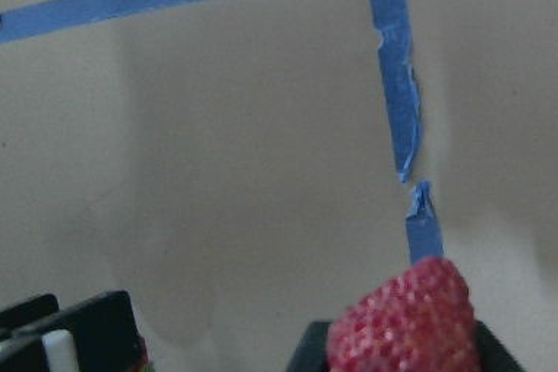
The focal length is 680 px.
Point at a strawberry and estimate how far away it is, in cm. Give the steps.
Location: (403, 358)
Opposite edges: (329, 369), (477, 357)
Span in the image = sqrt((477 - 329)**2 + (369 - 357)**2) = 148 px
Actual span ~ 2.9 cm
Depth = focal length * actual span / span in the image = 680 * 2.9 / 148 = 13.3 cm
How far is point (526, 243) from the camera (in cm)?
17.6
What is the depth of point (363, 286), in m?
0.196
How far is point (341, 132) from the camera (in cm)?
18.9
